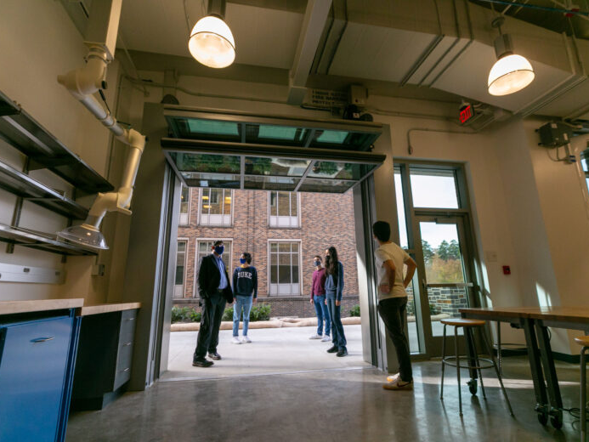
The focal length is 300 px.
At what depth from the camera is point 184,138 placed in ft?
11.1

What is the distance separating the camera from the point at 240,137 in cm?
340

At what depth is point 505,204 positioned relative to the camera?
15.3 ft

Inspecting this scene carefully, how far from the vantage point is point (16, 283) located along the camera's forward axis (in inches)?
86.5

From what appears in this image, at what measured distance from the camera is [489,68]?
3.59m

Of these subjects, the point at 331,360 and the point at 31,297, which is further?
the point at 331,360

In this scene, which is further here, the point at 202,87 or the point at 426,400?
the point at 202,87

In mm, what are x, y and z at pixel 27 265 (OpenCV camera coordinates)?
(-2050, 343, 2290)

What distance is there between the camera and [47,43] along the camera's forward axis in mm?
2587

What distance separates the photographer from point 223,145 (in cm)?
312

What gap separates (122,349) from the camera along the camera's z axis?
2.66 m

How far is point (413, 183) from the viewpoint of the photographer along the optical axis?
15.4 ft

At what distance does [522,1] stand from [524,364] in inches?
172

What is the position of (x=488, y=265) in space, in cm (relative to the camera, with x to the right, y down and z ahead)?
(289, 66, 438)

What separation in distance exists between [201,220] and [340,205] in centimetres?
618

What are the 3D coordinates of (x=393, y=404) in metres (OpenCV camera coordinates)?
(0.83, 1.52, 2.45)

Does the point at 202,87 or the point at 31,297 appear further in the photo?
the point at 202,87

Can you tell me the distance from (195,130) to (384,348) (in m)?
3.29

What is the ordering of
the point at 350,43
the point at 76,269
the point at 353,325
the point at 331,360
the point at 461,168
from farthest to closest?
the point at 353,325 > the point at 461,168 > the point at 331,360 > the point at 350,43 > the point at 76,269

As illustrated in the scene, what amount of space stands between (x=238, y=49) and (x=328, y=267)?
10.9ft

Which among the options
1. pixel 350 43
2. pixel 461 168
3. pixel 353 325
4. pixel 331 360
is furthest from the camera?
pixel 353 325

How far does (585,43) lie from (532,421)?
442 centimetres

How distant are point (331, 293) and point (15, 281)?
3.67 m
